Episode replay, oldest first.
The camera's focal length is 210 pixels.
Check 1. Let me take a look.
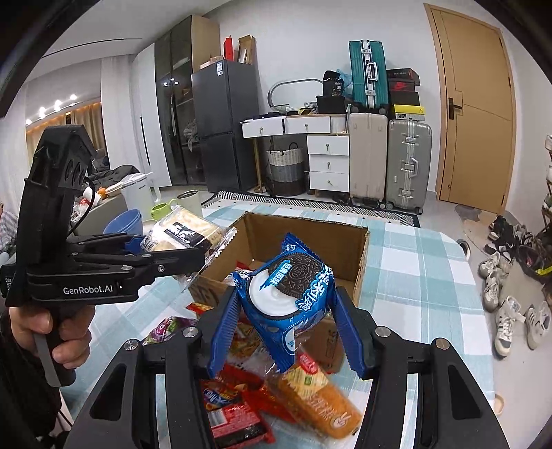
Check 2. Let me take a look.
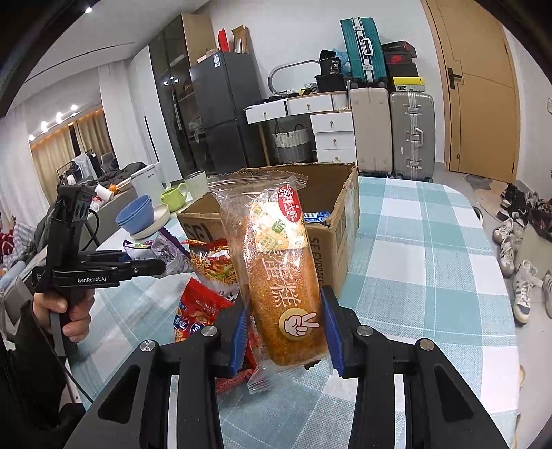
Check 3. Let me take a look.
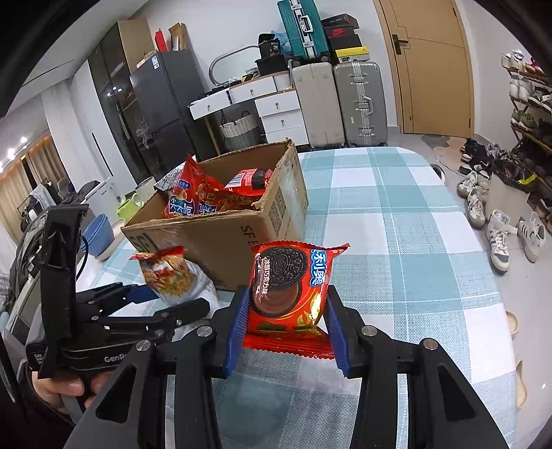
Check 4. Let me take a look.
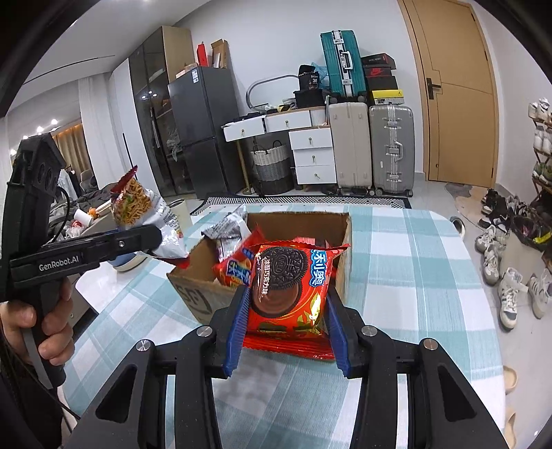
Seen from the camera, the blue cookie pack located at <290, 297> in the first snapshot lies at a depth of 0.104 m.
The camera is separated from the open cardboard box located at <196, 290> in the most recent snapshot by 0.226 m.
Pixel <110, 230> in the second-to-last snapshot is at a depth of 0.617 m.
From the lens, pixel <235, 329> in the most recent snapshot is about 0.081 m away.
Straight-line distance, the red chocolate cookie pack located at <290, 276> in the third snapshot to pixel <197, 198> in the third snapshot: 0.143 m.
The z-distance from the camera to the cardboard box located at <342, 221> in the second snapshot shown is 0.199 m.
